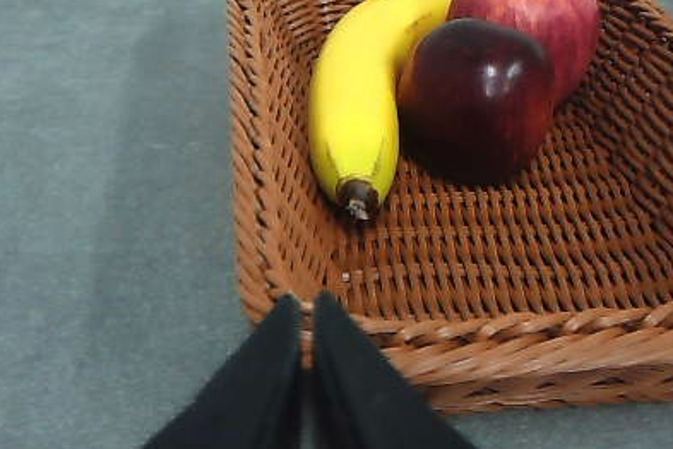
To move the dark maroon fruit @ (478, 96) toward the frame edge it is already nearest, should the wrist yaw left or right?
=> left
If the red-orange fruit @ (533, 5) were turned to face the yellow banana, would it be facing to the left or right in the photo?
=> left
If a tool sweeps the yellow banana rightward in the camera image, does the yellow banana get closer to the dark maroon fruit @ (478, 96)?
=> yes
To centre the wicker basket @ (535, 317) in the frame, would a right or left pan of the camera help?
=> right
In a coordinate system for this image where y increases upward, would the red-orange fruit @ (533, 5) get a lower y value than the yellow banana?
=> no
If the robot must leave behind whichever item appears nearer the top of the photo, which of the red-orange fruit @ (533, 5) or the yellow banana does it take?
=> the yellow banana
